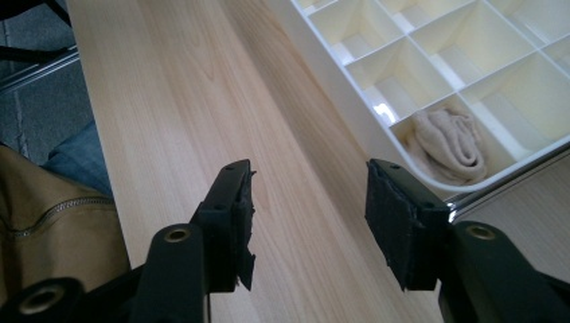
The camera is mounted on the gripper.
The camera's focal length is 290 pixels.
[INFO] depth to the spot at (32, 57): 49 inches.
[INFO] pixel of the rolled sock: (452, 143)
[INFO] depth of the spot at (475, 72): 10 inches.
